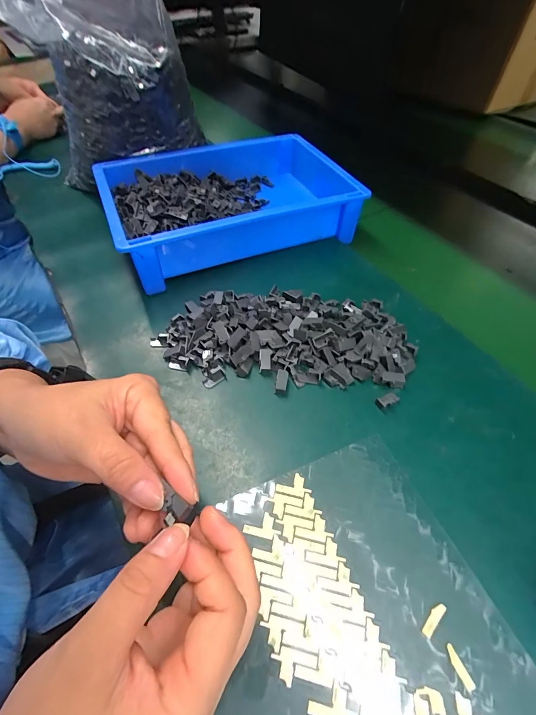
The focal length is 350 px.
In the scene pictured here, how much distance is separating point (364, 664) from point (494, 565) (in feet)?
0.356

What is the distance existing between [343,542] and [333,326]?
192mm

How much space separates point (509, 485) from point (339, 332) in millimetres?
186

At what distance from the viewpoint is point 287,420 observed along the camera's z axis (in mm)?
309

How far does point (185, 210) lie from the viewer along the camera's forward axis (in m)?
0.439

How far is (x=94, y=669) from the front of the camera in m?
0.120

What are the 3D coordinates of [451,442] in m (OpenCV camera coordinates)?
(0.157, 0.072, 0.296)

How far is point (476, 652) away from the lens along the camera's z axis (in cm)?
20.8

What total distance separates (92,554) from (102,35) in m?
0.547

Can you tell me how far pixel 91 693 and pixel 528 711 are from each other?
0.234 metres

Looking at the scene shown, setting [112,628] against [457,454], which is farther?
[457,454]

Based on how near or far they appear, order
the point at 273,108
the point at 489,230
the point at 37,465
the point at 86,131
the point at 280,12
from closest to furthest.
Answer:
the point at 37,465 < the point at 86,131 < the point at 489,230 < the point at 273,108 < the point at 280,12

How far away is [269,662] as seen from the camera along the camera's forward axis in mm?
207

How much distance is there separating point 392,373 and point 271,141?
41.1cm

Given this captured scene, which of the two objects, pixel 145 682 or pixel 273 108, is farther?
pixel 273 108

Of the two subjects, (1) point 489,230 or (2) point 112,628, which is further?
(1) point 489,230

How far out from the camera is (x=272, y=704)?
0.641 ft

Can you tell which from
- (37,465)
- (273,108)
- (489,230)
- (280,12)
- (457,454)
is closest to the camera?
(37,465)

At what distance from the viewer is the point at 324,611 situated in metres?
0.221

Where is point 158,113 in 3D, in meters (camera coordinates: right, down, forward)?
(-0.142, -0.316, 0.447)

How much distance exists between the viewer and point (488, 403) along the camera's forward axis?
321 millimetres

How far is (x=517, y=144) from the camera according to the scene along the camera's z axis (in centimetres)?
71.1

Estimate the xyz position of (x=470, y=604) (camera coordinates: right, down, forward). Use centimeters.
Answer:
(13.0, 15.9, 22.2)
